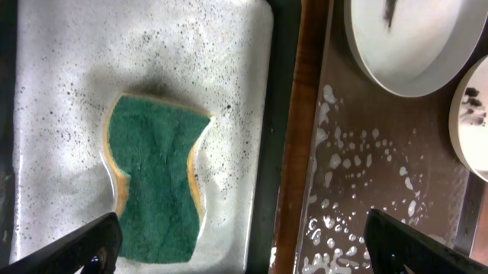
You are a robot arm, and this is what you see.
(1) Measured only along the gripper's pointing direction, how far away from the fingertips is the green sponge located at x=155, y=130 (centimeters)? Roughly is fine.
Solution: 8
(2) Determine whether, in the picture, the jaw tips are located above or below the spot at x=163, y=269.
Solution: Above
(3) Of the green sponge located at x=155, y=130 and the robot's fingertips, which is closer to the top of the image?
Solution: The green sponge located at x=155, y=130
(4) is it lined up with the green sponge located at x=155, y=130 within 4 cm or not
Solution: Nope
